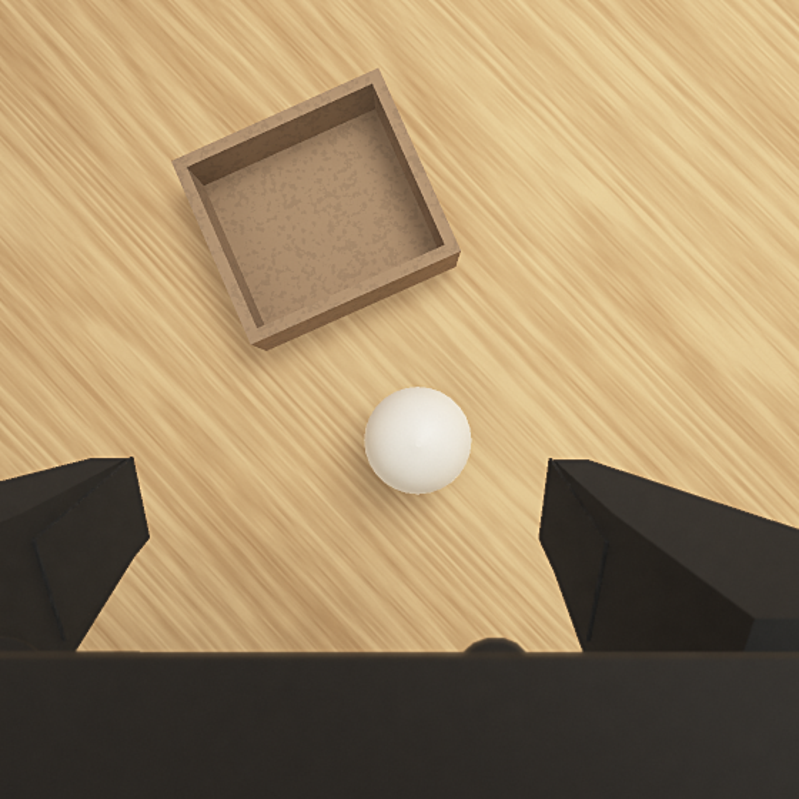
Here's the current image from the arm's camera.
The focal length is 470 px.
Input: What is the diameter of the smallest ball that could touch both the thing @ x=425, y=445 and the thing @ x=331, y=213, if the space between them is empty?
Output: 1.5 inches.
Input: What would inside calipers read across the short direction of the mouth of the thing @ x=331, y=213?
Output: 2.7 inches.
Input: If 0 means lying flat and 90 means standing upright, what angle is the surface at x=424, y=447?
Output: 7°.
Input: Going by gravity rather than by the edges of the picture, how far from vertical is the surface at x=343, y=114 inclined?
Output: 1°.
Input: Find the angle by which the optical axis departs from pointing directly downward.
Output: 2°.
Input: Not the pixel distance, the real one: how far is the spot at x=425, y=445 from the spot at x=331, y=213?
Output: 4.2 inches.
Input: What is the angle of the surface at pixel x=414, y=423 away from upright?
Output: 69°.
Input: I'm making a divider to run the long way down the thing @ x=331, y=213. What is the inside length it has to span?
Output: 3.1 inches.
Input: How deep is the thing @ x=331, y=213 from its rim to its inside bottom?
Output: 0.6 inches.
